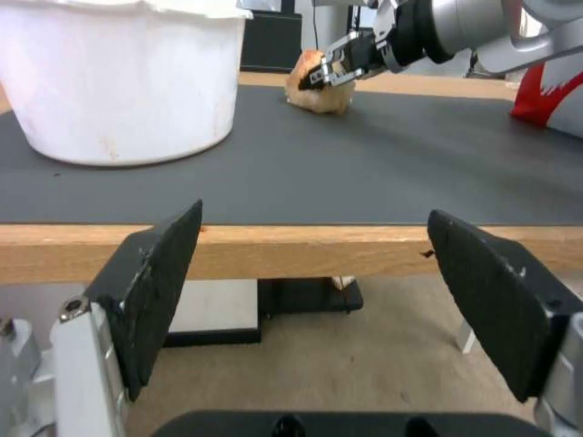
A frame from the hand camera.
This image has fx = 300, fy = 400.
Question: what depth is the surface at (344, 244) at
(in centimeters) Just the number.
Answer: 21.0

Question: Using depth, how far is the surface at (58, 354) from the ball at pixel (331, 102), in centimeters? Just the number.
Answer: 39.1

Question: distance from camera to the ball at pixel (331, 102), in centimeters? Just the number.
Answer: 41.2

Question: What distance separates the surface at (385, 27) from the camera, in centimeters? Just the number.
Answer: 32.8

Question: I'm trying to figure out if the surface at (50, 24) or the surface at (314, 170) is closer to the camera. Which?
Answer: surface at (50, 24)

Question: Give me the range from the camera to the surface at (58, 354). (in centimeters) Just the number.
Answer: 6.6

Question: Quick one: the surface at (444, 315) or the surface at (53, 99), which is farther out from the camera?
Answer: surface at (444, 315)

Question: What's the as-the-crow-flies distance from the surface at (385, 27) to the surface at (344, 244), in centimeters? Just the number.
Answer: 22.3

